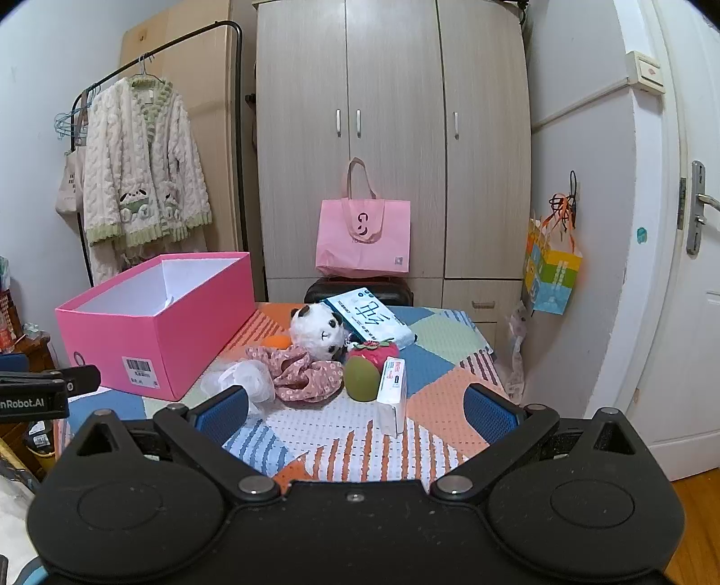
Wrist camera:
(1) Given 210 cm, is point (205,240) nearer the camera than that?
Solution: Yes
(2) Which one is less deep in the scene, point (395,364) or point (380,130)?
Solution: Point (395,364)
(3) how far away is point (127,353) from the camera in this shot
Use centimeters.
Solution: Approx. 32.0 cm
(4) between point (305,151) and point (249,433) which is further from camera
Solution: Point (305,151)
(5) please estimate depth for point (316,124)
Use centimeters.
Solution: Approx. 108.1 cm
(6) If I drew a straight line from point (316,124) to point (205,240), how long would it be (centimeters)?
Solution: Approx. 71.3 cm
